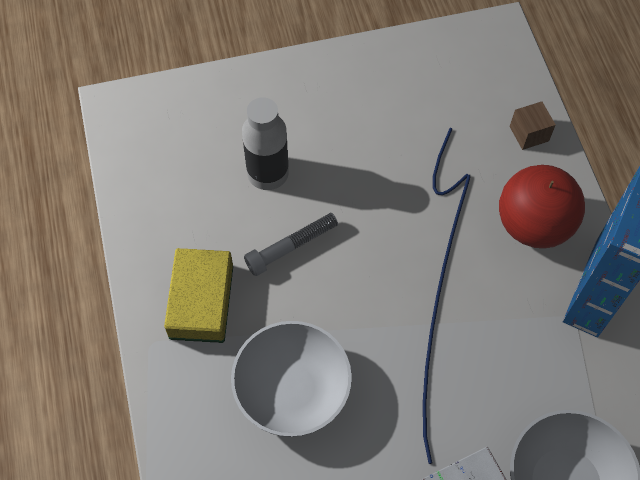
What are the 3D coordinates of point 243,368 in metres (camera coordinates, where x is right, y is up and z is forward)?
(-0.072, -0.121, 0.892)

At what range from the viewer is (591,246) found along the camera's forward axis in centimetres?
97.4

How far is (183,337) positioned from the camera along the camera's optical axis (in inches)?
36.10

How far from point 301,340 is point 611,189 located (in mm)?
1200

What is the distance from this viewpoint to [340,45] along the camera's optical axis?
3.576ft

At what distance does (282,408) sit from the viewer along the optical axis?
0.891 m

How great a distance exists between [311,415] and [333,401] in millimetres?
24

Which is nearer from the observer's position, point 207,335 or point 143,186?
point 207,335

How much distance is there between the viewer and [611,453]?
0.859 meters

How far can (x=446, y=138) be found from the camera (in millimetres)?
1028

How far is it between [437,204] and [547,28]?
1257mm

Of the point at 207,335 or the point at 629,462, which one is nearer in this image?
the point at 629,462

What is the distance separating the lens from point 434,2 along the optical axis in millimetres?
2144

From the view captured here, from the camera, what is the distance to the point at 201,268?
924mm

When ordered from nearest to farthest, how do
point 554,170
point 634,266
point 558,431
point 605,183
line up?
1. point 634,266
2. point 558,431
3. point 554,170
4. point 605,183

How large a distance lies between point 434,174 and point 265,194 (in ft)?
0.592

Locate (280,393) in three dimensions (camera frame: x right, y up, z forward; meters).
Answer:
(-0.037, -0.145, 0.898)
